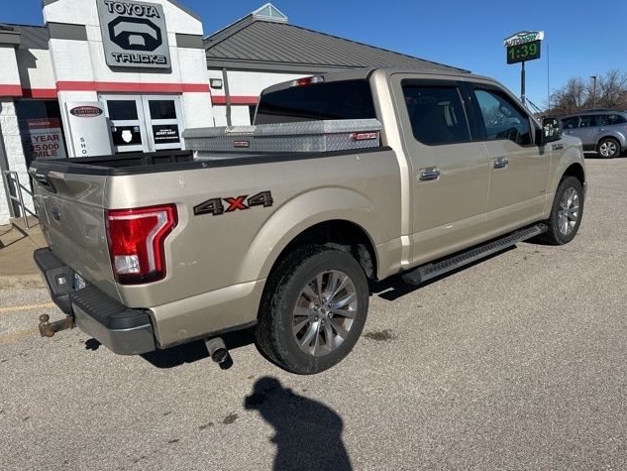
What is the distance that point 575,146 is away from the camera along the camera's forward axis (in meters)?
5.79

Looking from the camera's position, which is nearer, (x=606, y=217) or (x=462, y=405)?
(x=462, y=405)

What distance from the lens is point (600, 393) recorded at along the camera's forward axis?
285cm

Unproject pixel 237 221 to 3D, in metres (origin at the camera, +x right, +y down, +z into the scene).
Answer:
(-0.42, -0.08, 2.65)

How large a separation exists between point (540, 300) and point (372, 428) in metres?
2.45

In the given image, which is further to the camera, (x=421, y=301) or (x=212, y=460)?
(x=421, y=301)

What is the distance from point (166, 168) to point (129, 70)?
29.5 feet

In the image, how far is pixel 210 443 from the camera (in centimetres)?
260

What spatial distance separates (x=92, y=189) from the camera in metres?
2.49

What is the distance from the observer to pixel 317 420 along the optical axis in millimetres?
2759

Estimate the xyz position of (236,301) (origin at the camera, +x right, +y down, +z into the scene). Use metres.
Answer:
(-0.45, 0.38, 2.76)

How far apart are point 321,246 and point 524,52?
915 inches

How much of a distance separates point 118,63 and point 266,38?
22.1 ft

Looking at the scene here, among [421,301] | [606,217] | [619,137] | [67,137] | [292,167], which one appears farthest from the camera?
[619,137]

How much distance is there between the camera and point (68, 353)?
3.76m

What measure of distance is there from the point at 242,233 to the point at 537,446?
6.22ft

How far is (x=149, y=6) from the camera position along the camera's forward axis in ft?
33.3

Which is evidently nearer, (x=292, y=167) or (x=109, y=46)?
(x=292, y=167)

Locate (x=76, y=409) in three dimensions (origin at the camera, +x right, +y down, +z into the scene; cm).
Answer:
(-148, 108, 300)

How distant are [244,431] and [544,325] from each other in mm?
2515

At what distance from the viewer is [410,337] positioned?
12.2 feet

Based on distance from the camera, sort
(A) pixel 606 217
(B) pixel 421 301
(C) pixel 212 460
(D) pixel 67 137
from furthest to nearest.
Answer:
(D) pixel 67 137, (A) pixel 606 217, (B) pixel 421 301, (C) pixel 212 460

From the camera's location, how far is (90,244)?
265 cm
